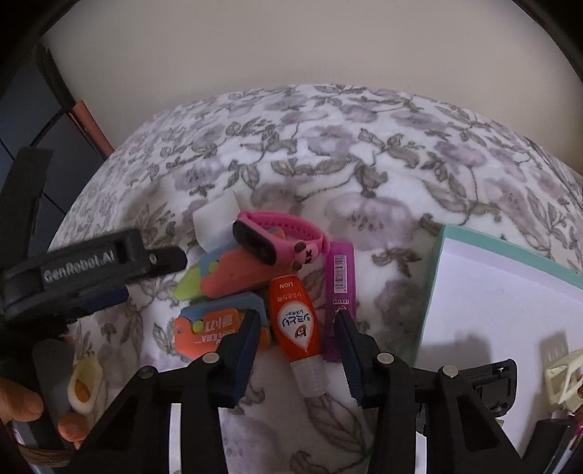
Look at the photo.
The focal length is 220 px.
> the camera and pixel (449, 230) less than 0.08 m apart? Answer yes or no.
No
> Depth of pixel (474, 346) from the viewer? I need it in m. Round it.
About 0.10 m
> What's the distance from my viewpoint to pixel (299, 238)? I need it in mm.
About 162 mm
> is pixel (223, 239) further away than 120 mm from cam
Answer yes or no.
Yes
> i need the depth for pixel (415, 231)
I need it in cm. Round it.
About 16 cm
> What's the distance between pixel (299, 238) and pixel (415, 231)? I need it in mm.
About 91 mm
